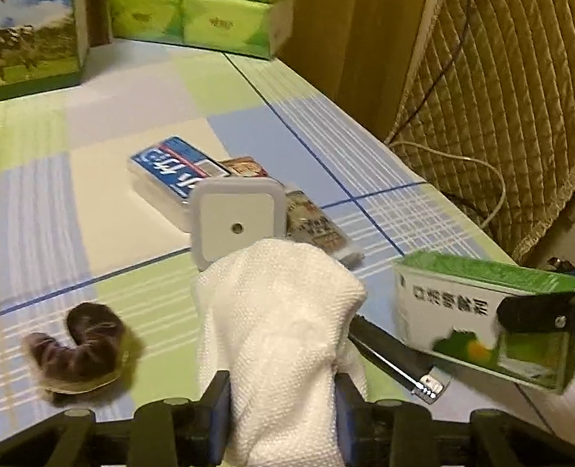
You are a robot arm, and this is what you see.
<question>For this image, determine the depth of the surface at x=544, y=456. (in m)</question>
<answer>About 0.071m.</answer>
<question>Depth of the surface at x=266, y=167 from the viewer, in m?</question>
<answer>It's 0.415m away.</answer>
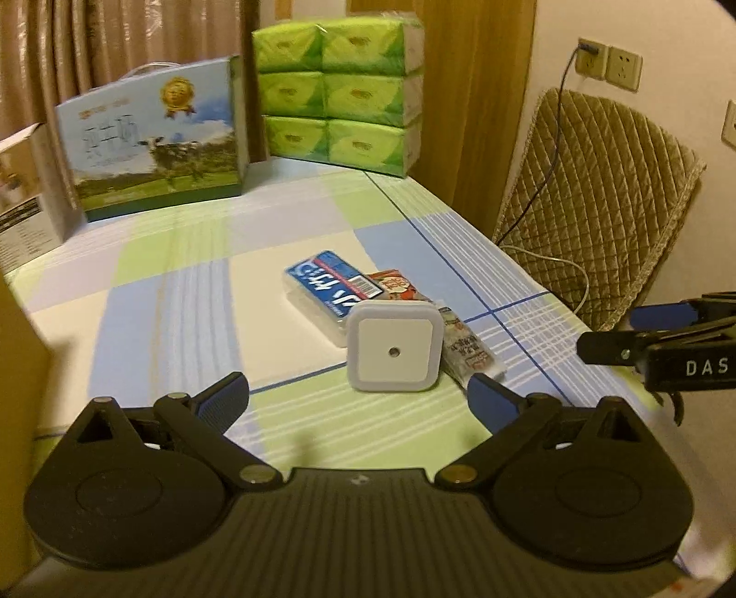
<question>For this image, determine the depth of the surface at x=296, y=232. (in m)</question>
<answer>About 0.395m.</answer>
<question>Depth of the surface at x=171, y=52 from the viewer, in m?</question>
<answer>It's 0.882m away.</answer>
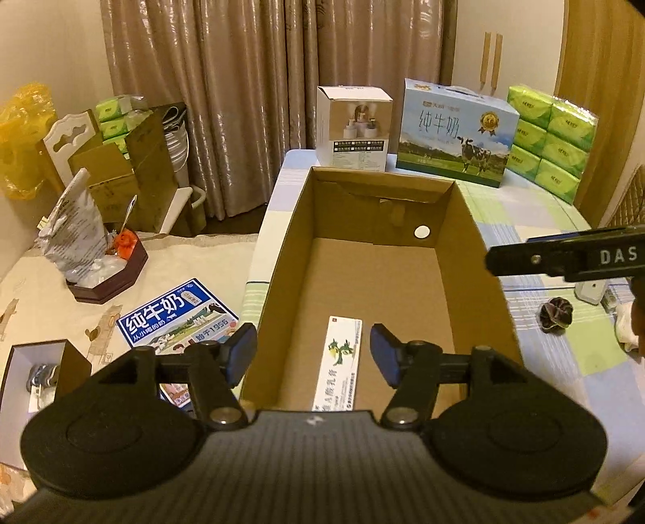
<question>For this image, determine the depth of the surface at x=327, y=260. (in m)</question>
<answer>About 0.460m.</answer>
<question>Depth of the surface at x=305, y=515 from the viewer, in m?</question>
<answer>It's 0.035m away.</answer>
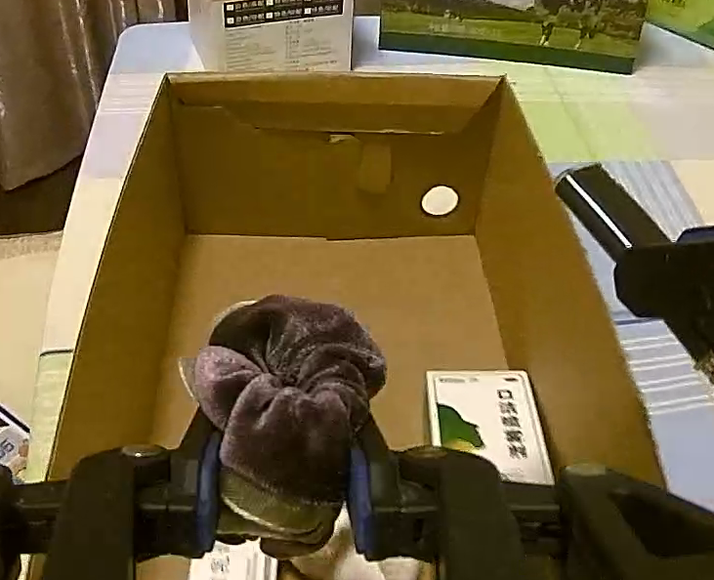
<question>For this image, determine the depth of the surface at x=196, y=223. (in m)</question>
<answer>About 0.500m.</answer>
<question>Depth of the surface at x=48, y=8 from the viewer, in m?</question>
<answer>It's 1.475m away.</answer>
